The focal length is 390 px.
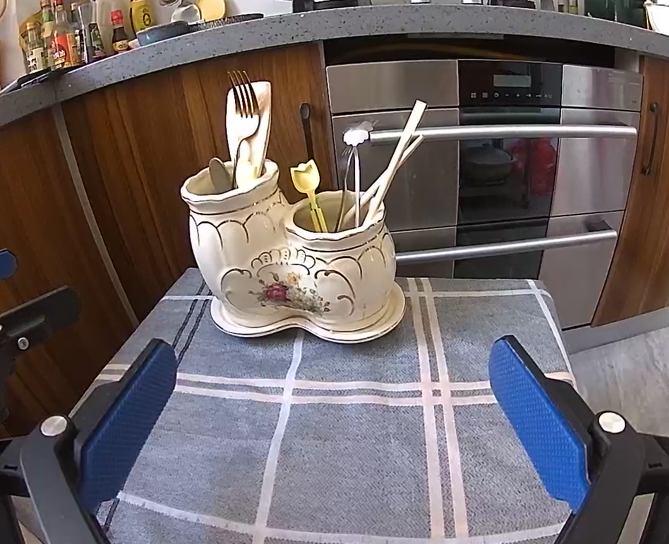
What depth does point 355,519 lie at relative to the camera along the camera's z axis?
21.4 cm

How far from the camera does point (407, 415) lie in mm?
280

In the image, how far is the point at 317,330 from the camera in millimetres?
337

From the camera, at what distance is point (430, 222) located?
2.153 feet

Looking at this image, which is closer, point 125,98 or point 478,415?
point 478,415

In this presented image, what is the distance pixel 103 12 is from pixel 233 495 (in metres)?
1.13

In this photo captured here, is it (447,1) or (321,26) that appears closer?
(321,26)

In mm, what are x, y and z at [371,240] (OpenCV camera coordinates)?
(28, -24, 294)

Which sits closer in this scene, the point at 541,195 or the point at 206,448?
the point at 206,448

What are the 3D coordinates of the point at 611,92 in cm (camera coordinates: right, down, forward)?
(49.6, -30.3, 50.6)

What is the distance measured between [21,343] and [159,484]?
17.8 cm

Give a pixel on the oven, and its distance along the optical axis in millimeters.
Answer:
(486, 163), 594 millimeters

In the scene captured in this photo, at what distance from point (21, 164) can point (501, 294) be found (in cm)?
68.6

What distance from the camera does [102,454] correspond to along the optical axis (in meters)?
0.07

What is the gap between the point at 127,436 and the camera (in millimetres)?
80

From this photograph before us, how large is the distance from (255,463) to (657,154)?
2.809ft

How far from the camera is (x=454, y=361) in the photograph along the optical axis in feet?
1.04

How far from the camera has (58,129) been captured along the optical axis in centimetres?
52.3
